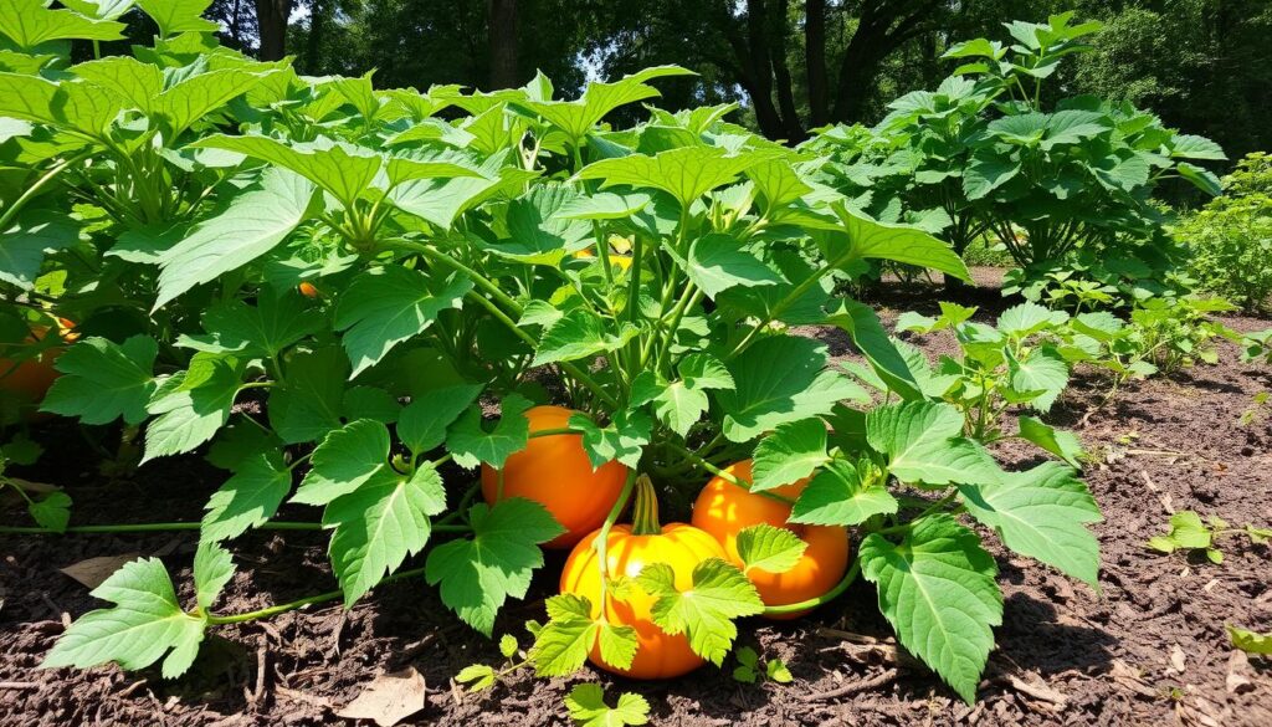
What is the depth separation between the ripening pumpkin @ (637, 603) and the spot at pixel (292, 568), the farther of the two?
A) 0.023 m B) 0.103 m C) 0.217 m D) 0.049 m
C)
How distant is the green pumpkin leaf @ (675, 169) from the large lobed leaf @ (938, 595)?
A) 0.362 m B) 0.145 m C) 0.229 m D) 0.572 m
D)
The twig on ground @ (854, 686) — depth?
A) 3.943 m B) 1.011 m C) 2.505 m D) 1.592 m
B)
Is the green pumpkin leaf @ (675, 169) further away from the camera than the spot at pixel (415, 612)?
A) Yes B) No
B)
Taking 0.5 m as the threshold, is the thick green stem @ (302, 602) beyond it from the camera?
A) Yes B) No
A)
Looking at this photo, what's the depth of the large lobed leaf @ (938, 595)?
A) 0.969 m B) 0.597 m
A)
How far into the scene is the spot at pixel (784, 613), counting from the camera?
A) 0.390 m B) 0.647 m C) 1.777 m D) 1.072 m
D)
